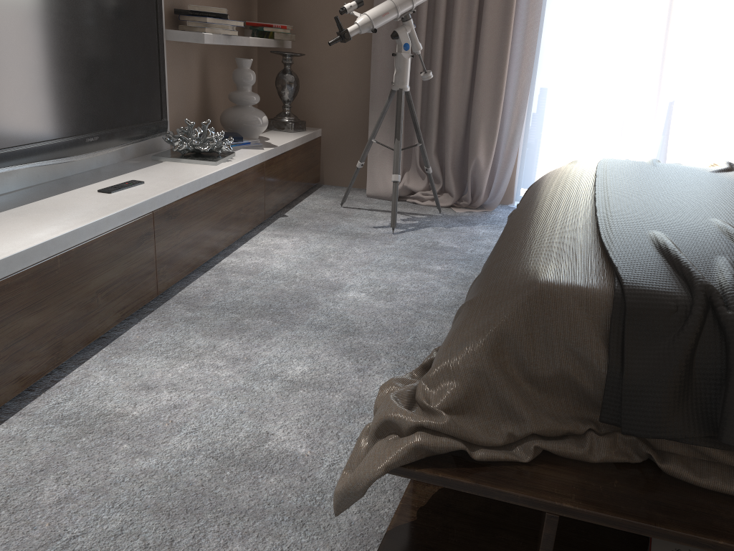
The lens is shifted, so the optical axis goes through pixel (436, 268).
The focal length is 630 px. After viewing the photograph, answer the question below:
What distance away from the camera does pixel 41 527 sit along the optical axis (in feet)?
4.05

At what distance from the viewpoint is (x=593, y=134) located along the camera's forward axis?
4.15m

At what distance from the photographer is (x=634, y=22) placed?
3924mm

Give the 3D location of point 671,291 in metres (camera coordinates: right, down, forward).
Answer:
(0.42, 0.04, 1.13)

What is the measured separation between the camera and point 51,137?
2.04 meters

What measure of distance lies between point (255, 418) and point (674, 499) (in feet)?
3.46

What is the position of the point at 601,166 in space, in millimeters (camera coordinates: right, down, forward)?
(614, -382, 2338)

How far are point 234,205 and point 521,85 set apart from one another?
2.01 metres

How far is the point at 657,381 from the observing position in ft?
3.54

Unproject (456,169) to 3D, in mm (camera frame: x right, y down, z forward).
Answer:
(131, -650, 4123)

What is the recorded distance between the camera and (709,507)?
1.07m

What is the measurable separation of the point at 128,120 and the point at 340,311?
1121 mm

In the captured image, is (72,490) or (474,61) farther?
(474,61)

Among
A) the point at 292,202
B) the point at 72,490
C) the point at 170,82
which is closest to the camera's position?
the point at 72,490

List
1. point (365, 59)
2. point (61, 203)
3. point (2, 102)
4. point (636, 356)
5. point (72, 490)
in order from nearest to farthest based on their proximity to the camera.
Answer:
1. point (636, 356)
2. point (72, 490)
3. point (2, 102)
4. point (61, 203)
5. point (365, 59)

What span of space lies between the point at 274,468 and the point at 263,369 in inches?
18.9

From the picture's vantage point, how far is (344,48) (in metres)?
4.16

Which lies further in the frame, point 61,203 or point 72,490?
point 61,203

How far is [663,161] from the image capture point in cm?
411

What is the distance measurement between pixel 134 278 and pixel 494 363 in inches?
58.9

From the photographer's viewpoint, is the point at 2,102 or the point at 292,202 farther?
the point at 292,202

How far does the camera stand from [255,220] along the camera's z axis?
3.24m

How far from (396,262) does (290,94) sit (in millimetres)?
1645
